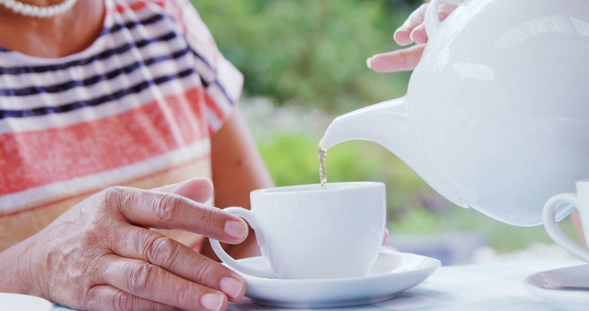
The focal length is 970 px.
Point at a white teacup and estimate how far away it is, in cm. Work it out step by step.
Position in the image: (314, 230)
Opposite edges: (211, 243), (384, 221)
Span in the image = √((384 − 211)² + (243 − 221)²) = 174 px
Real span ≈ 11.4 cm
Distance = focal length × real span ÷ span in the image = 970 × 11.4 ÷ 174 = 63.6 cm
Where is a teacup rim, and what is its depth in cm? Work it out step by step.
Position in the image: (319, 190)
Opposite edges: (251, 192), (384, 184)
Span in the image = √((384 − 251)² + (192 − 184)²) = 133 px
Real span ≈ 9.2 cm
Distance = focal length × real span ÷ span in the image = 970 × 9.2 ÷ 133 = 67.1 cm
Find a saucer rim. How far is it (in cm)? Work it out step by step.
Position in the image: (385, 275)
Opposite edges: (227, 266), (440, 266)
Span in the image = 440 − 227 = 213 px
Real span ≈ 14.3 cm
Distance = focal length × real span ÷ span in the image = 970 × 14.3 ÷ 213 = 65.1 cm
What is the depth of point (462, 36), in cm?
58.5
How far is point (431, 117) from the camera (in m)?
0.597
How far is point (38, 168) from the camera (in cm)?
92.3
